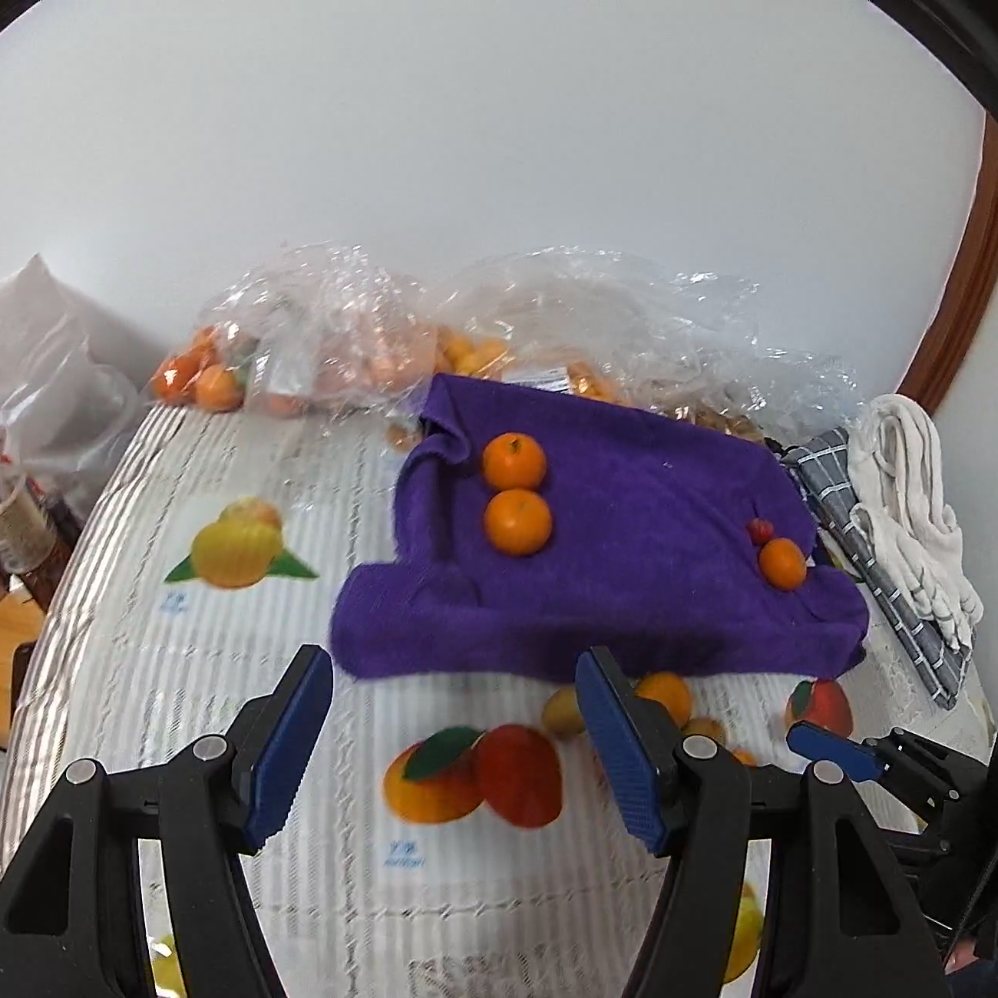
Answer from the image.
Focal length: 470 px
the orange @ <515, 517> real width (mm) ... 40
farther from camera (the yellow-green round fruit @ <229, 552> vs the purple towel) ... purple towel
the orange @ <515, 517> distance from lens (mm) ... 262
